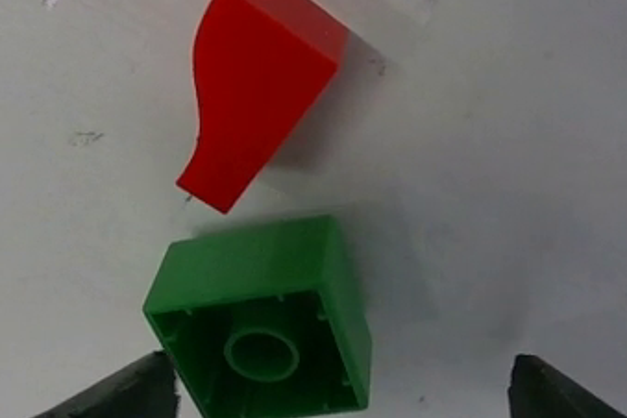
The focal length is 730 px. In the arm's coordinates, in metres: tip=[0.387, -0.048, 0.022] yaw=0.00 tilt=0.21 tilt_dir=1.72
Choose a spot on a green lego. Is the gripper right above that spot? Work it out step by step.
Green lego: at (254, 309)
Going straight down, the gripper lands at: (340, 367)
Error right in the picture ≈ -0.013 m
Error up in the picture ≈ 0.026 m
Picture right, in the arm's axes = (cos(yaw), sin(yaw)) = (cos(0.00), sin(0.00)) = (1.000, 0.000)
Picture up, in the arm's axes = (-sin(yaw), cos(yaw)) = (0.000, 1.000)
Move = error right * picture right + error up * picture up = -0.013 * (1.000, 0.000) + 0.026 * (0.000, 1.000) = (-0.013, 0.026) m
Target = tip + move = (0.387, -0.048) + (-0.013, 0.026) = (0.374, -0.022) m
Length of the move = sqrt((-0.013)^2 + 0.026^2) = 0.029 m
Lined up (within 0.02 m)? 0.029 >= 0.02, so no
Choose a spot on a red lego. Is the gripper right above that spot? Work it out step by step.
Red lego: at (267, 41)
Going straight down, the gripper lands at: (340, 367)
Error right in the picture ≈ -0.008 m
Error up in the picture ≈ 0.071 m
Picture right, in the arm's axes = (cos(yaw), sin(yaw)) = (cos(0.00), sin(0.00)) = (1.000, 0.000)
Picture up, in the arm's axes = (-sin(yaw), cos(yaw)) = (0.000, 1.000)
Move = error right * picture right + error up * picture up = -0.008 * (1.000, 0.000) + 0.071 * (0.000, 1.000) = (-0.008, 0.071) m
Target = tip + move = (0.387, -0.048) + (-0.008, 0.071) = (0.379, 0.023) m
Length of the move = sqrt((-0.008)^2 + 0.071^2) = 0.071 m
Lined up (within 0.02 m)? 0.071 >= 0.02, so no
